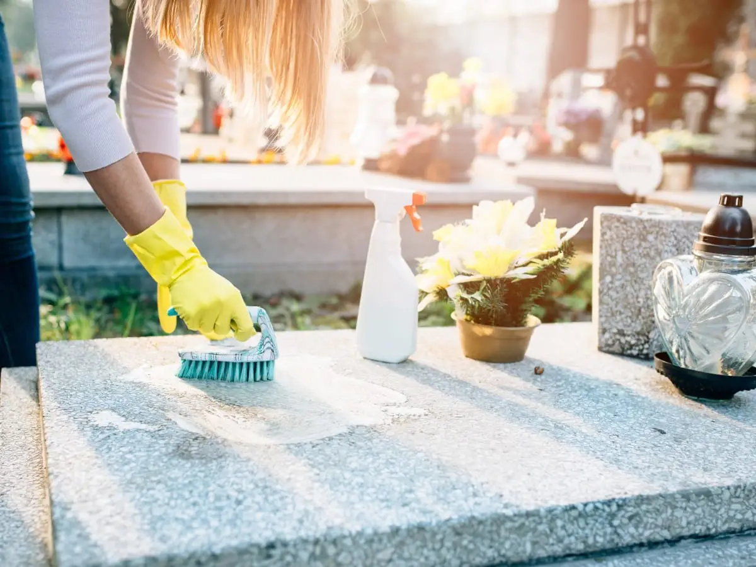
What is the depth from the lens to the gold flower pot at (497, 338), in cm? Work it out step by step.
Edges: (456, 325), (540, 322)
Real size across the view ≈ 18.1 cm
Apparent size = √((540 - 456)² + (325 - 322)²) = 84 px
Focal length ≈ 790 px
Depth = focal length × real size / apparent size = 790 × 18.1 / 84 = 170.2 cm
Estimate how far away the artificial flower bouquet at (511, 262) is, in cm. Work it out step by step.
Edges: (418, 261), (569, 261)
Real size across the view ≈ 32.0 cm
Apparent size = 569 - 418 = 151 px
Depth = focal length × real size / apparent size = 790 × 32.0 / 151 = 167.4 cm
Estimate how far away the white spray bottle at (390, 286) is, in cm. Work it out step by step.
Edges: (396, 188), (385, 362)
Real size across the view ≈ 35.8 cm
Apparent size = √((396 - 385)² + (362 - 188)²) = 174 px
Depth = focal length × real size / apparent size = 790 × 35.8 / 174 = 162.5 cm
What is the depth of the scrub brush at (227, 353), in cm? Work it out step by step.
Edges: (178, 352), (278, 352)
Real size across the view ≈ 19.0 cm
Apparent size = 278 - 178 = 100 px
Depth = focal length × real size / apparent size = 790 × 19.0 / 100 = 150.1 cm
